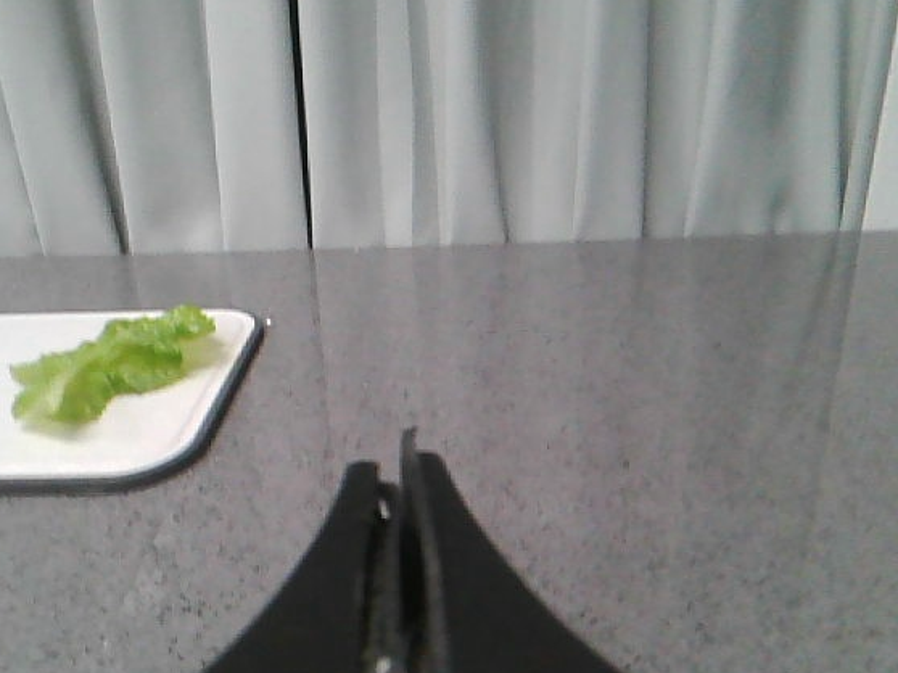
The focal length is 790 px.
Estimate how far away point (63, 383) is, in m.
0.47
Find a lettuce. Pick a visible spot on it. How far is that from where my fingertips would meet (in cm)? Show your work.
Where the fingertips would meet: pixel (401, 519), depth ≈ 11.7 cm
Lettuce: pixel (134, 356), depth ≈ 52.1 cm
Ahead = object depth - fingertip depth = 52.1 - 11.7 = 40.4 cm
Right of the fingertips ≈ -16.5 cm
Down from the fingertips ≈ 0.4 cm
Distance = √(ahead² + right² + down²) = √(40.4² + (-16.5)² + 0.4²) = 43.6 cm
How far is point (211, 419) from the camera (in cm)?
46.9
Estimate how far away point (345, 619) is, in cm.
7.4
